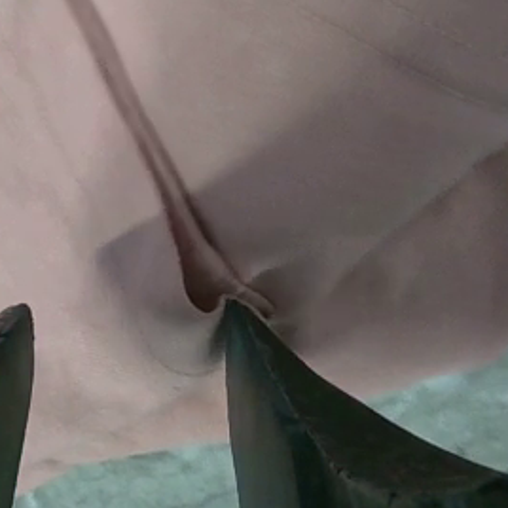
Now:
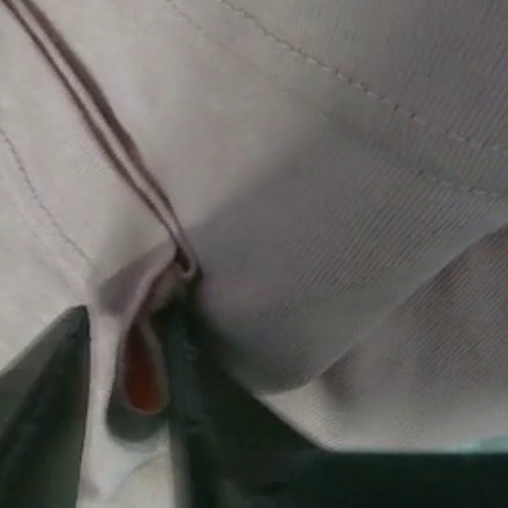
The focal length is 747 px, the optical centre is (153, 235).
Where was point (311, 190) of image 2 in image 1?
[320, 118]
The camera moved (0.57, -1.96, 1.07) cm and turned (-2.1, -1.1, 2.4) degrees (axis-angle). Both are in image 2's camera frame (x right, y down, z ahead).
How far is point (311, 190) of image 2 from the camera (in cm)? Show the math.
Match in image 1: (320, 118)
Lens distortion: small
Without the rotation = (320, 118) rotated by (2.1, 1.1, -2.4) degrees = (331, 82)
Parallax in y = 82 - 190 = -108 px
Pixels from centre = 82 - 235 = -153 px
Depth = (focal length * move down - pixels from centre * move ahead) / parallax = (747 * (-1.96) - (-153) * 1.07) / (-108) = (-1464.12 - (-163.71)) / (-108) = -1300.41 / (-108) = 12.0 cm
